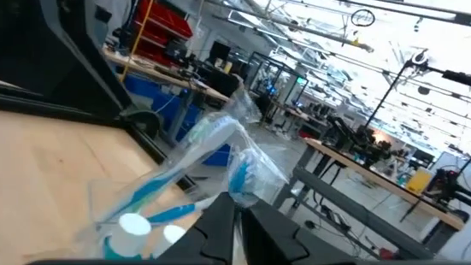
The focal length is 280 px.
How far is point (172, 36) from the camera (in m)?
4.43
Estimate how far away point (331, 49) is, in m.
5.16
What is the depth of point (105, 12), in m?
1.94
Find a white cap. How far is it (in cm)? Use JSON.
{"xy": [131, 231], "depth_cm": 17.8}
